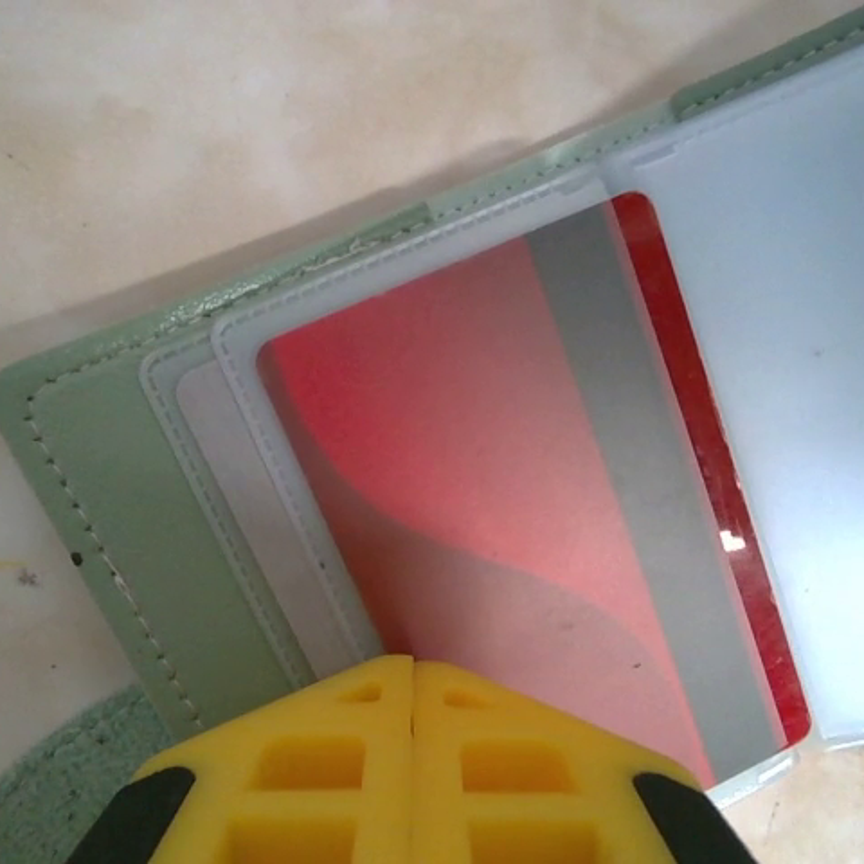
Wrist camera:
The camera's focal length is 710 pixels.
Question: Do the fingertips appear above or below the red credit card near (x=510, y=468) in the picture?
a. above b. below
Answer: b.

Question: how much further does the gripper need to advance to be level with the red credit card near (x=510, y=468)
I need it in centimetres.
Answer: 1.1 cm.

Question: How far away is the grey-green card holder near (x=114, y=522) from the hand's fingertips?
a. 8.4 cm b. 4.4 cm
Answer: b.

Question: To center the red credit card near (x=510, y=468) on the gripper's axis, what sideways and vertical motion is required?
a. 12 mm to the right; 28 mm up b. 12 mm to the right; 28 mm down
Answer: a.

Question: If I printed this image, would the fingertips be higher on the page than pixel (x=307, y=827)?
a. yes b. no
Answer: a.

